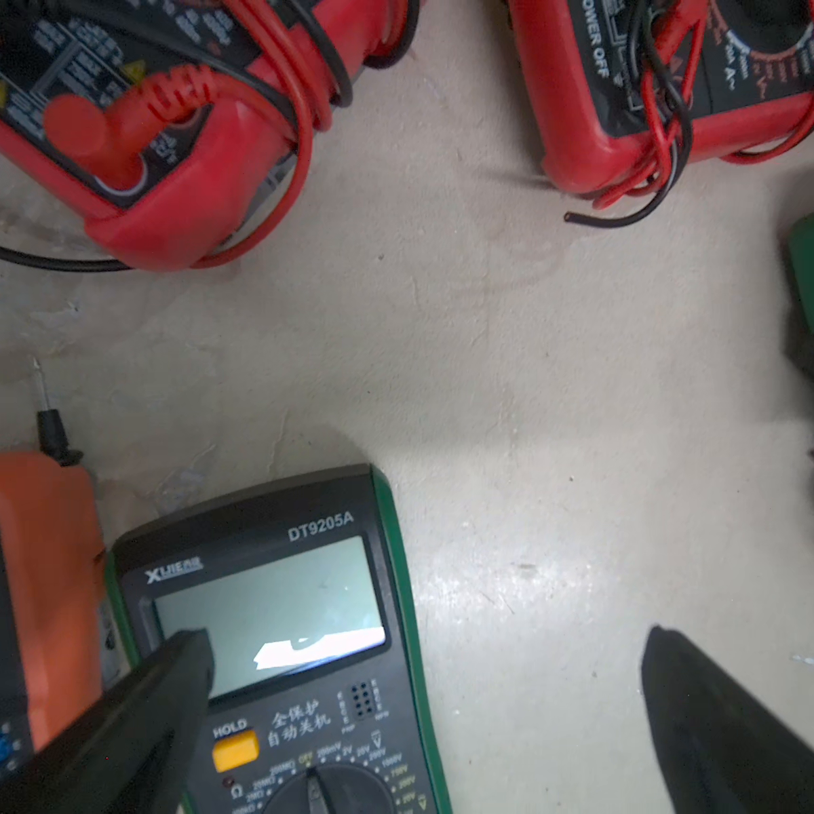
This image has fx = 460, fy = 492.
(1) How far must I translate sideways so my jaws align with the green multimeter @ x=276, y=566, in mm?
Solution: Left: 46 mm
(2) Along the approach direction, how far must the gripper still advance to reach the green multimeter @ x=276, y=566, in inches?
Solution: Roughly 1.5 in
